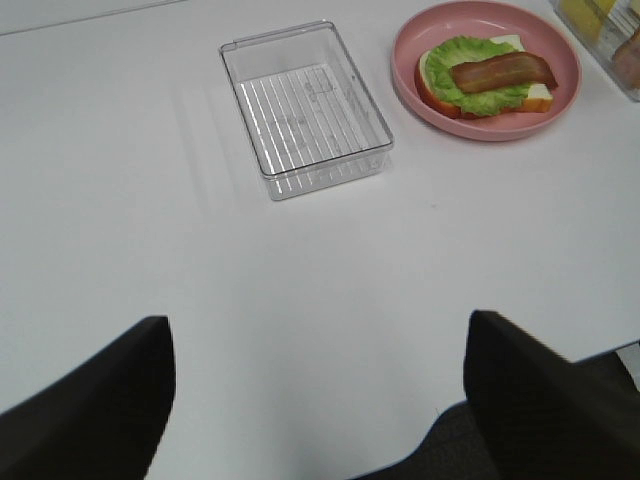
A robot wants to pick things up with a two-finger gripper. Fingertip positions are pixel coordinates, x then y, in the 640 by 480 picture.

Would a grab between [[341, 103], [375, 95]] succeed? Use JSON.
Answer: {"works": true}

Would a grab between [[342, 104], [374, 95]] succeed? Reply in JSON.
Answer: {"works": true}

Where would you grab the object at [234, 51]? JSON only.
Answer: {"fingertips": [[232, 134], [256, 128]]}

